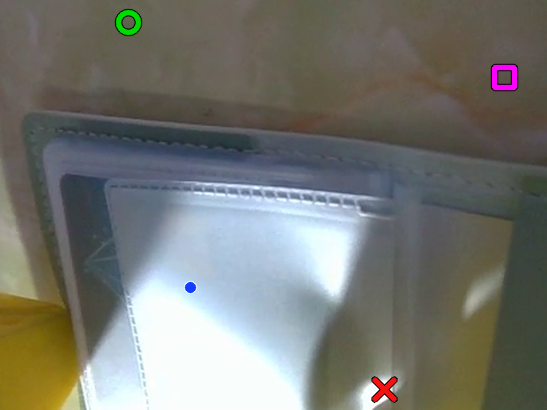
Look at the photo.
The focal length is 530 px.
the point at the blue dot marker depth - 10.8cm
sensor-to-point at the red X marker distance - 9.2cm
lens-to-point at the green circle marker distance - 10.4cm
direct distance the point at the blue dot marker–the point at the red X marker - 4.4cm
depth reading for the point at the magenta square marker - 7.1cm
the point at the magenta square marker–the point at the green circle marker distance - 6.9cm
